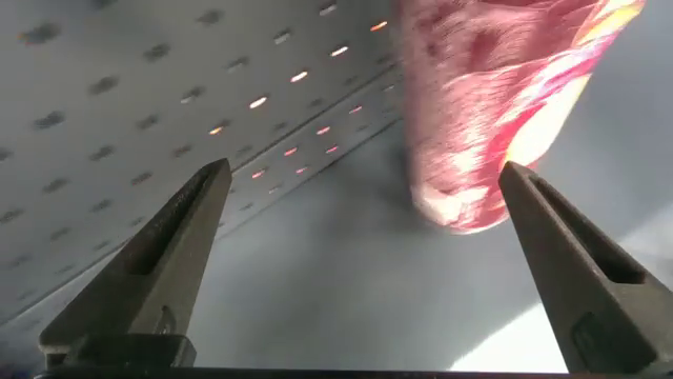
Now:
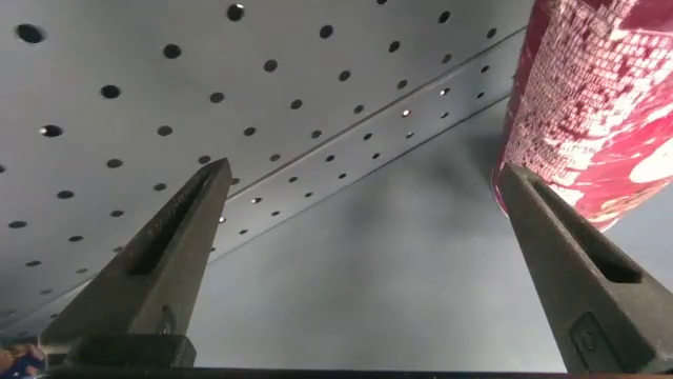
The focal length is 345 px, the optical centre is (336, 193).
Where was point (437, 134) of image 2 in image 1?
[360, 144]
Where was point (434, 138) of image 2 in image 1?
[358, 148]
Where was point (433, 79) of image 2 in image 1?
[345, 97]
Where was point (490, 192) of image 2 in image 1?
[406, 189]
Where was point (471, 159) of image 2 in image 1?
[389, 163]
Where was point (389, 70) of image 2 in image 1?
[304, 90]
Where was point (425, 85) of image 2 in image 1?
[339, 102]
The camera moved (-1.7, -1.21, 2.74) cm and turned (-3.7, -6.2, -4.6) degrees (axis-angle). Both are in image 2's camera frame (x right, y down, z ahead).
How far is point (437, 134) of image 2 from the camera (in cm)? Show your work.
In image 1: (360, 144)
Lens distortion: small
With the camera's turn undone = (360, 144) rotated by (3.7, 6.2, 4.6) degrees = (403, 124)
Parallax in x = 403 - 437 = -34 px
Pixels from centre = 403 - 336 = 67 px
Depth = (focal length * move right - pixels from centre * move ahead) / parallax = (345 * (-1.7) - 67 * 2.74) / (-34) = (-586.5 - 183.58) / (-34) = -770.08 / (-34) = 22.6 cm
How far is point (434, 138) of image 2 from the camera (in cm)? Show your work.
In image 1: (358, 148)
Lens distortion: small
With the camera's turn undone = (358, 148) rotated by (3.7, 6.2, 4.6) degrees = (401, 128)
Parallax in x = 401 - 434 = -33 px
Pixels from centre = 401 - 336 = 65 px
Depth = (focal length * move right - pixels from centre * move ahead) / parallax = (345 * (-1.7) - 65 * 2.74) / (-33) = (-586.5 - 178.1) / (-33) = -764.6 / (-33) = 23.2 cm
